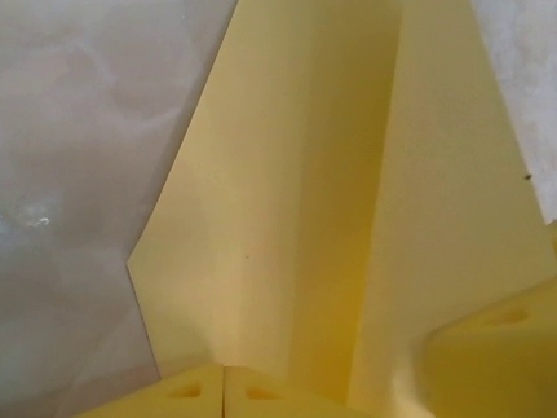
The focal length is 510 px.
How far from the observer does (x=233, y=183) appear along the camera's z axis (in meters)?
0.101

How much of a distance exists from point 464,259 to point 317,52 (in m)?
0.060

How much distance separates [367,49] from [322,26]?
0.056 feet

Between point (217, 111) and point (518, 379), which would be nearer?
point (518, 379)

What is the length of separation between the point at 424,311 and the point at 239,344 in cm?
3.7

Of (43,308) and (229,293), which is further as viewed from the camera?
(229,293)

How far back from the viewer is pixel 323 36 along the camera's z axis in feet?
0.394

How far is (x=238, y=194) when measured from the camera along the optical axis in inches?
4.01

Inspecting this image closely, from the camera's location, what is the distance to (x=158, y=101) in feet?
0.293

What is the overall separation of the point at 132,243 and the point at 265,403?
0.034m

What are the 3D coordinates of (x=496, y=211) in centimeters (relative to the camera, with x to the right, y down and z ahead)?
(3.3, 0.0, 8.2)

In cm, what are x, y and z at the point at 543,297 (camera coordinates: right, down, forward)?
(3.7, 1.2, 7.5)

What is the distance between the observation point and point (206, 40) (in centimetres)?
9.7

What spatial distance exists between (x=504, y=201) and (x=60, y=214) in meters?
0.069

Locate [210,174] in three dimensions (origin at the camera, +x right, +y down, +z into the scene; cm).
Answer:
(-1.3, -0.7, 9.7)

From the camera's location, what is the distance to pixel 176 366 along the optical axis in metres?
0.091

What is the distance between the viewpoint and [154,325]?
0.088m

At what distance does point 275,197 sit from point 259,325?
27mm

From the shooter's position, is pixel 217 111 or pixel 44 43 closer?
pixel 44 43

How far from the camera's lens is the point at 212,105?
3.84 inches

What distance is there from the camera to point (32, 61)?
74mm
